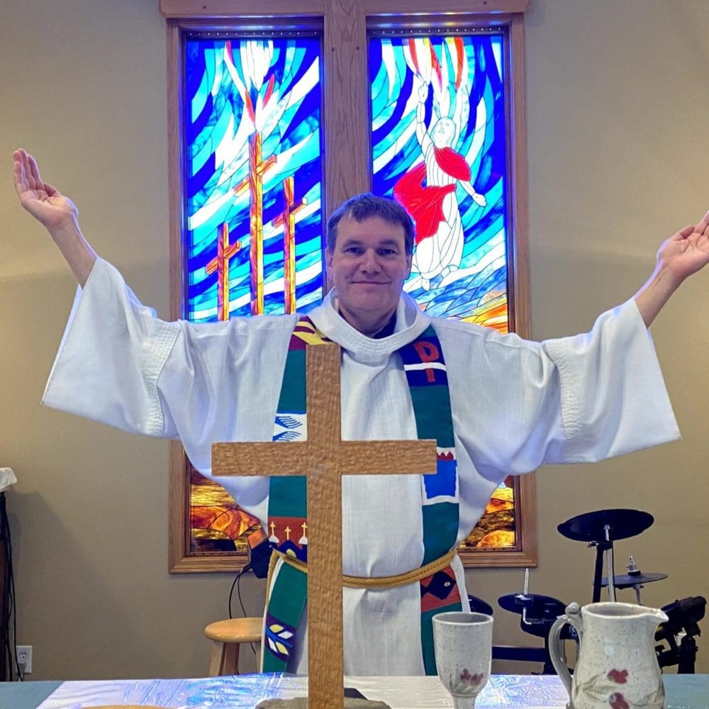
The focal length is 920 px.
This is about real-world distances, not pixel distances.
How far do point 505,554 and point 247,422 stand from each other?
2377mm

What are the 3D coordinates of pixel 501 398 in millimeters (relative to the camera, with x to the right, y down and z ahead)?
(363, 109, 2258)

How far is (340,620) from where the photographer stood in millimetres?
1171

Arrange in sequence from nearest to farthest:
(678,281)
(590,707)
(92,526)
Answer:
(590,707) < (678,281) < (92,526)

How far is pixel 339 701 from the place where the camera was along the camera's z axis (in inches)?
45.8

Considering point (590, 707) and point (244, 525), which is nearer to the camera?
point (590, 707)

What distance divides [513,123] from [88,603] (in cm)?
304

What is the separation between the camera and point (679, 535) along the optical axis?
426 centimetres

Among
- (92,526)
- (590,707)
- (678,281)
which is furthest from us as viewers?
(92,526)

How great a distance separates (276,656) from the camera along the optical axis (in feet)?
6.66

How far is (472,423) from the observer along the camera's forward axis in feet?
7.43

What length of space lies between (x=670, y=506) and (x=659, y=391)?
238 cm

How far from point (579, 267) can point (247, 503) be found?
2.71m

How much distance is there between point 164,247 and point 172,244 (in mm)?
39

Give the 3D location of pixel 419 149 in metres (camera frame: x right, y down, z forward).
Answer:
(0.32, -1.02, 4.54)

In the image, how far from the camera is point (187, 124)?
14.9 ft

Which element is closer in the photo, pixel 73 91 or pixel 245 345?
pixel 245 345

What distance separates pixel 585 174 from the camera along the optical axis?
174 inches

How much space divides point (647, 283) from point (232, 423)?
1042 mm

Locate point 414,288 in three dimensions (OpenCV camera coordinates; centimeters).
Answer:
(29, -32, 445)

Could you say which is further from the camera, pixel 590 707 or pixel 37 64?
pixel 37 64

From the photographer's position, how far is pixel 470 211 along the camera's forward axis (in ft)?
14.8

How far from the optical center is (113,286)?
6.84ft
